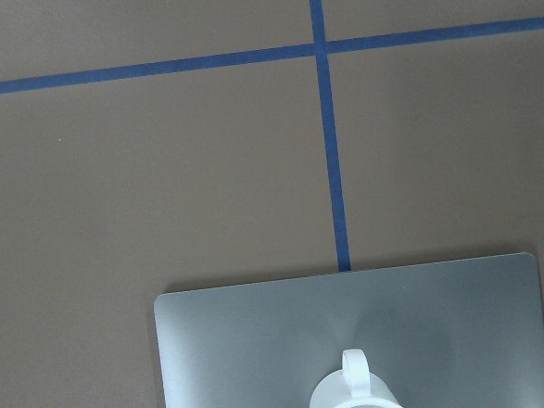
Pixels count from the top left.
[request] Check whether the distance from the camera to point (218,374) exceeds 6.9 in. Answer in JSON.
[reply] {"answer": true}
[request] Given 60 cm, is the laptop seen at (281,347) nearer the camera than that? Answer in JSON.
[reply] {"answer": true}
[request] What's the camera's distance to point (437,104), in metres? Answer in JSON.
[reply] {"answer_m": 0.343}
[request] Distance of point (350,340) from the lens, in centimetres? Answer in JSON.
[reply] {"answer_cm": 33.6}
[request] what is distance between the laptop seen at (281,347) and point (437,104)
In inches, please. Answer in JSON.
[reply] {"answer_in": 9.0}
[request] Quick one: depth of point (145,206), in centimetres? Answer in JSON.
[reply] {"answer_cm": 34.8}
